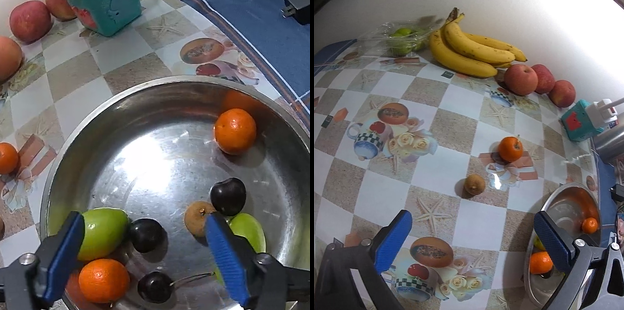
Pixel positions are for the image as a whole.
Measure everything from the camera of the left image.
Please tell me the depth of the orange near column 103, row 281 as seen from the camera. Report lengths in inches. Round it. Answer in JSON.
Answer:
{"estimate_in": 5}
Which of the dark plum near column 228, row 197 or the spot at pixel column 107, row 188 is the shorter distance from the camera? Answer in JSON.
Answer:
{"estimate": "dark plum near column 228, row 197"}
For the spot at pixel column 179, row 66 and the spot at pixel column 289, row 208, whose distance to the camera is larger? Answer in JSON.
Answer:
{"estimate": "spot at pixel column 179, row 66"}
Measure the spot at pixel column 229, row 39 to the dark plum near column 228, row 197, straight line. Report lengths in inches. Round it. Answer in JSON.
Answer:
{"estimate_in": 7}
